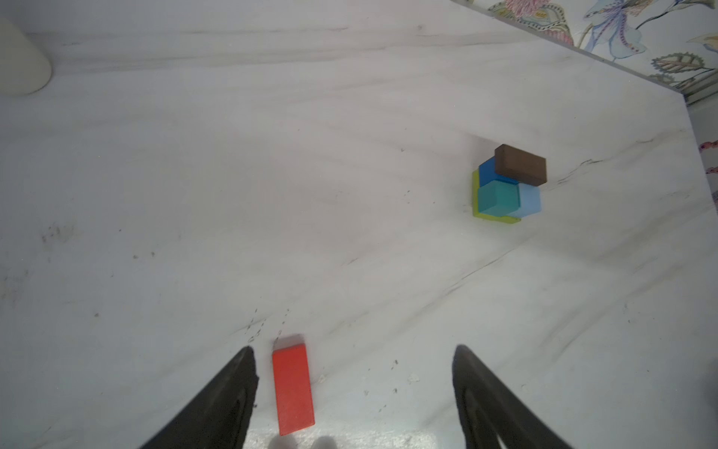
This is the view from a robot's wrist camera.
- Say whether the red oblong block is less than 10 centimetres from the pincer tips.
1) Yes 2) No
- 2) No
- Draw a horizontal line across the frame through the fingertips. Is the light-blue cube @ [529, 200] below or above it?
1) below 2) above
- 2) above
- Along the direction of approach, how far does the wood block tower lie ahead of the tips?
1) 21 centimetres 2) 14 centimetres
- 1) 21 centimetres
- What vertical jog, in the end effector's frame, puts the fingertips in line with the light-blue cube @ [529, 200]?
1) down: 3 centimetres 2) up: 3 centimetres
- 1) down: 3 centimetres
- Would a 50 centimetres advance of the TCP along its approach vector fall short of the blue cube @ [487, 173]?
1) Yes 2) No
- 2) No
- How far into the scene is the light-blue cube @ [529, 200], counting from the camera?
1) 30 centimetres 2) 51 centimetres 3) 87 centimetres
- 1) 30 centimetres
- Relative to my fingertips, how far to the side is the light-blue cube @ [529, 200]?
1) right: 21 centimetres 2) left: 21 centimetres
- 1) right: 21 centimetres
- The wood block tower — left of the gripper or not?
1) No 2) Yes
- 1) No
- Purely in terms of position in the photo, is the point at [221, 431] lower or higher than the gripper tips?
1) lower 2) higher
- 1) lower
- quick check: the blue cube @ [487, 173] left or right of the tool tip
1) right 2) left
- 1) right
